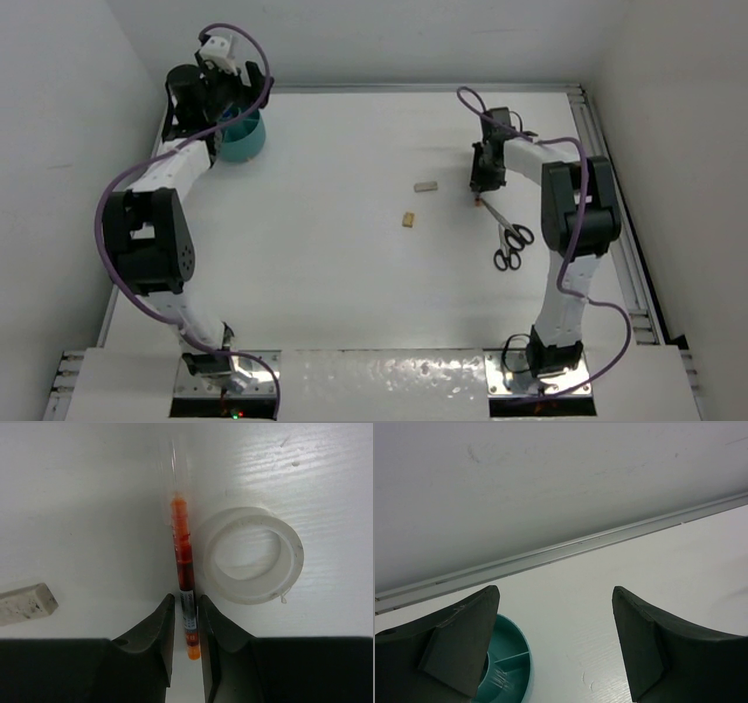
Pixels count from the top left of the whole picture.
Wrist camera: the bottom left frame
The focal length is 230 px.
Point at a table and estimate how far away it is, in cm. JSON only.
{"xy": [87, 510], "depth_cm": 13.0}
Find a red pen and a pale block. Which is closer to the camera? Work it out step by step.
Red pen: pixel (181, 548), depth ≈ 12.6 cm
Pale block: pixel (24, 601), depth ≈ 15.0 cm
Compare the depths: 12.6 < 15.0
Closer: red pen
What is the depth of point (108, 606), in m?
0.159
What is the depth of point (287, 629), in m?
0.155
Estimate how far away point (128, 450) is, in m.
0.115
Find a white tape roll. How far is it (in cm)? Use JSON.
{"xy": [251, 555], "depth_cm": 13.4}
